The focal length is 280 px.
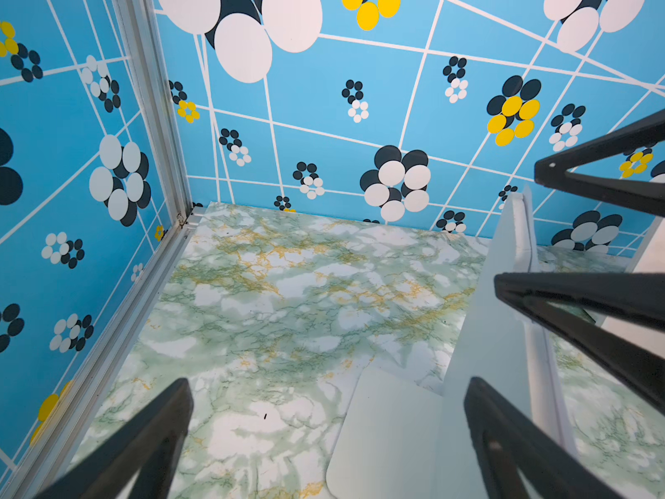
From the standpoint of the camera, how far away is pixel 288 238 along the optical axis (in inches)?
22.94

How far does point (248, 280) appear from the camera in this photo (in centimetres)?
49.3

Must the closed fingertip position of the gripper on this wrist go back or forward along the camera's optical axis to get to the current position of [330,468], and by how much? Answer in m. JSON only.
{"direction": "forward", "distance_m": 0.241}

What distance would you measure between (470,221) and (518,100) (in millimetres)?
257

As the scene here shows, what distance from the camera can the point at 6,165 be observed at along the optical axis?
27.3cm

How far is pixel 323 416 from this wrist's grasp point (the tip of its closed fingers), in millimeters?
319

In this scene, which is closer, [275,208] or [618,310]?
[618,310]

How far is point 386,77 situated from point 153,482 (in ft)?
1.749

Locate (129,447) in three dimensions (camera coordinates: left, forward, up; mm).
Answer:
(49, 68, -44)

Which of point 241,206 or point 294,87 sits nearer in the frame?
point 294,87

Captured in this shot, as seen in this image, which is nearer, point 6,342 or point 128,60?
point 6,342

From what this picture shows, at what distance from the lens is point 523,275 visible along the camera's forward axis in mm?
131

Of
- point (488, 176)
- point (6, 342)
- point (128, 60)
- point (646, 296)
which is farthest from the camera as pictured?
point (488, 176)

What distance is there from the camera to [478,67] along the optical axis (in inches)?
17.99

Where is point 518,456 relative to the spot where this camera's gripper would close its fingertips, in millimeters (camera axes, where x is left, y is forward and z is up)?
(-50, -23, -3)

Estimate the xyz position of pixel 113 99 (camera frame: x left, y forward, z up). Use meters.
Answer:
(0.333, 0.399, 0.213)

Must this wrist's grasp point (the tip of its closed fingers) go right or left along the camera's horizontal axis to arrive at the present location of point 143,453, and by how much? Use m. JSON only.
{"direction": "left", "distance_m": 0.046}

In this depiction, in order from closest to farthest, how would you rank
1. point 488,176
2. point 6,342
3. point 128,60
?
point 6,342 < point 128,60 < point 488,176

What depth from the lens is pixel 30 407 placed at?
351 mm

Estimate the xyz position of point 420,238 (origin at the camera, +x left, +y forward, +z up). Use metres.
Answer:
(-0.205, 0.663, 0.027)

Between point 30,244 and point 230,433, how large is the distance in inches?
12.37

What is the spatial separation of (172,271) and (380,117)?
1.599 feet

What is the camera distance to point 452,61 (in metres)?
0.451

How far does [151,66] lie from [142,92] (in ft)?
0.149

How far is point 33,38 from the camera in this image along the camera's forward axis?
277 millimetres

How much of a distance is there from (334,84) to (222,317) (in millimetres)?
412

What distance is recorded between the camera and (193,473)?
31.4 centimetres
